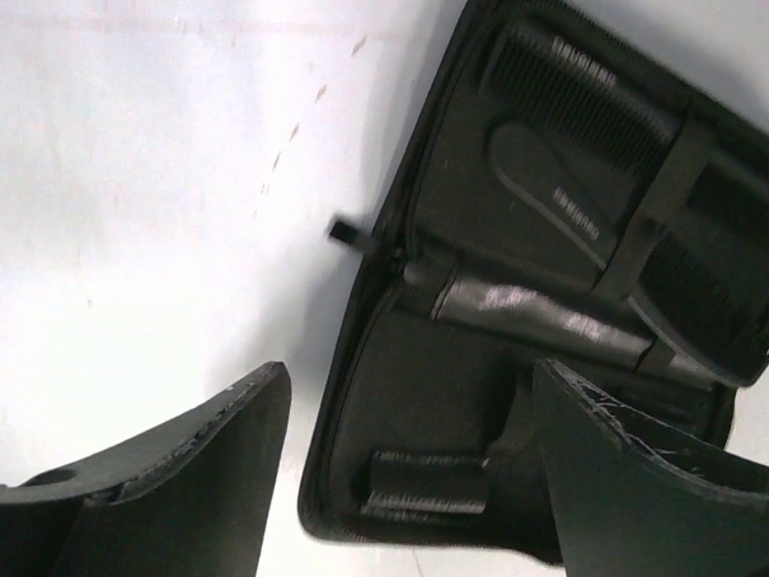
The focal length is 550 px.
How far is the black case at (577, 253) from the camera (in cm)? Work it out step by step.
Physical size ≈ 20.4 cm
Opposite edges: (405, 542), (681, 81)
Apparent size = √((681 - 405)² + (542 - 81)²) = 537 px
Distance from the camera = focal length × physical size / apparent size = 550 × 20.4 / 537 = 20.9 cm
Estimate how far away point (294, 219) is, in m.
0.19
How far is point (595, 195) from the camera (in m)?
0.21
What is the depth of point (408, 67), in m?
0.18
